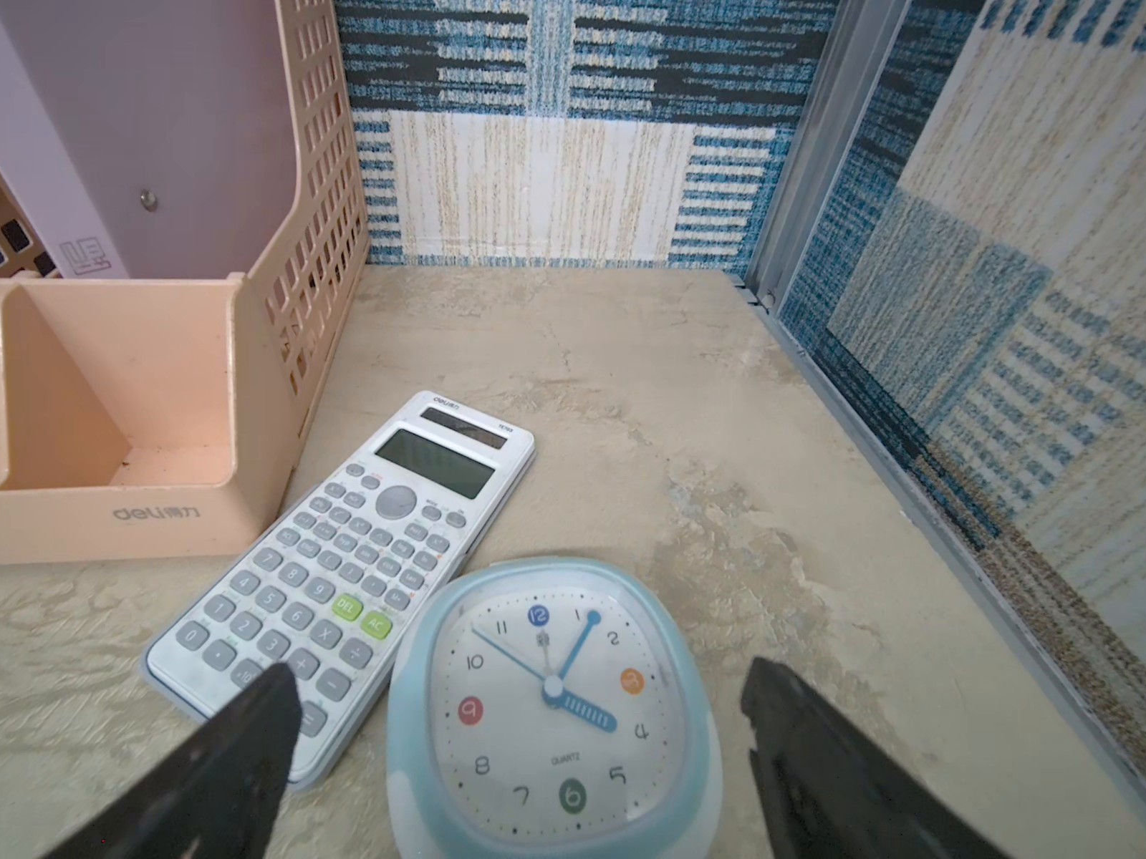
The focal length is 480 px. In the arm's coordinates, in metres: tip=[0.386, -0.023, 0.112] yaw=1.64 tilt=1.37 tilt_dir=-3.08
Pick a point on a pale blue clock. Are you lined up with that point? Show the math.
Pale blue clock: pixel (553, 735)
Spot straight below the gripper: (515, 814)
Gap right in the picture ≈ 0.011 m
Gap up in the picture ≈ 0.019 m
Picture right, in the arm's axes = (cos(yaw), sin(yaw)) = (cos(1.64), sin(1.64)) = (-0.069, 0.998)
Picture up, in the arm's axes = (-sin(yaw), cos(yaw)) = (-0.998, -0.069)
Move = gap right × picture right + gap up × picture up = 0.011 × (-0.069, 0.998) + 0.019 × (-0.998, -0.069) = (-0.020, 0.010) m
Target = tip + move = (0.386, -0.023) + (-0.020, 0.010) = (0.366, -0.013) m
Distance to move = √((-0.020)² + 0.010²) = 0.022 m
Lined up (within 0.02 m)? 0.022 ≥ 0.02, so no
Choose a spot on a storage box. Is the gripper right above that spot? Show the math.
Storage box: pixel (80, 419)
Spot straight below the gripper: (515, 814)
Gap right in the picture ≈ -0.202 m
Gap up in the picture ≈ 0.130 m
Picture right, in the arm's axes = (cos(yaw), sin(yaw)) = (cos(1.64), sin(1.64)) = (-0.069, 0.998)
Picture up, in the arm's axes = (-sin(yaw), cos(yaw)) = (-0.998, -0.069)
Move = gap right × picture right + gap up × picture up = -0.202 × (-0.069, 0.998) + 0.130 × (-0.998, -0.069) = (-0.116, -0.211) m
Target = tip + move = (0.386, -0.023) + (-0.116, -0.211) = (0.270, -0.234) m
Distance to move = √((-0.116)² + (-0.211)²) = 0.241 m
Lined up (within 0.02 m)? 0.241 ≥ 0.02, so no
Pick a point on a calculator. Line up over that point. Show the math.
Calculator: pixel (314, 603)
Spot straight below the gripper: (515, 814)
Gap right in the picture ≈ -0.080 m
Gap up in the picture ≈ 0.066 m
Picture right, in the arm's axes = (cos(yaw), sin(yaw)) = (cos(1.64), sin(1.64)) = (-0.069, 0.998)
Picture up, in the arm's axes = (-sin(yaw), cos(yaw)) = (-0.998, -0.069)
Move = gap right × picture right + gap up × picture up = -0.080 × (-0.069, 0.998) + 0.066 × (-0.998, -0.069) = (-0.060, -0.084) m
Target = tip + move = (0.386, -0.023) + (-0.060, -0.084) = (0.326, -0.107) m
Distance to move = √((-0.060)² + (-0.084)²) = 0.103 m
Lined up to begin with (within 0.02 m)? 0.103 ≥ 0.02, so no
